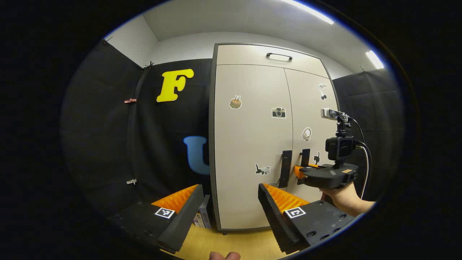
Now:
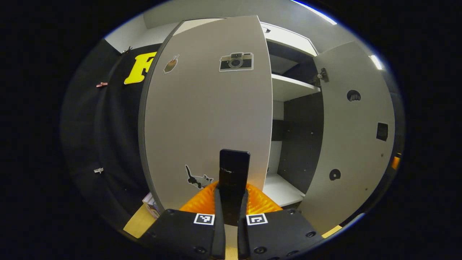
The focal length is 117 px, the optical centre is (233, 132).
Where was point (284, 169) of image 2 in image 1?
hidden
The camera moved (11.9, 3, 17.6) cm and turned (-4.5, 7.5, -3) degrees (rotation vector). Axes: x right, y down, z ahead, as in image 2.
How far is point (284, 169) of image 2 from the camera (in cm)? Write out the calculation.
Match in image 1: hidden, so can't triangulate
Depth by eye ≈ 31.9 cm
